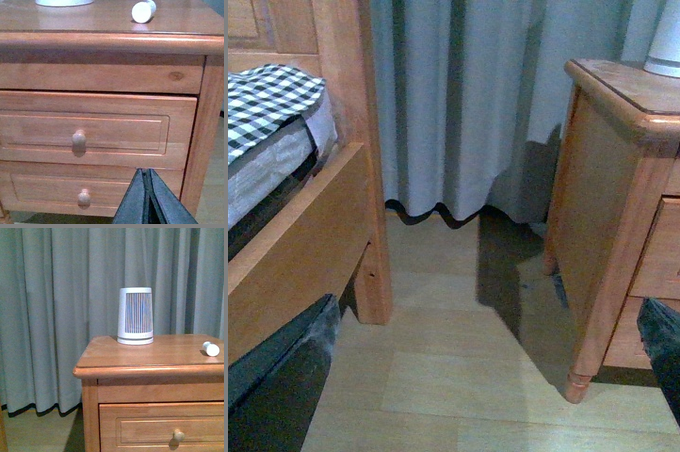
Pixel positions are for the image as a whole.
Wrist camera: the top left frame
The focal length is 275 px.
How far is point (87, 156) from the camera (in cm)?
48.9
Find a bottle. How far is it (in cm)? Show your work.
Position in the image: (143, 11)
Edge pixels: (141, 1), (147, 21)
Span in the image = √((147 − 141)² + (21 − 1)²) = 21 px
Real span ≈ 3.1 cm
Distance from the camera = focal length × real span ÷ span in the image = 275 × 3.1 ÷ 21 = 40.6 cm
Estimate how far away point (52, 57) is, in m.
0.396
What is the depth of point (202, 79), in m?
0.405
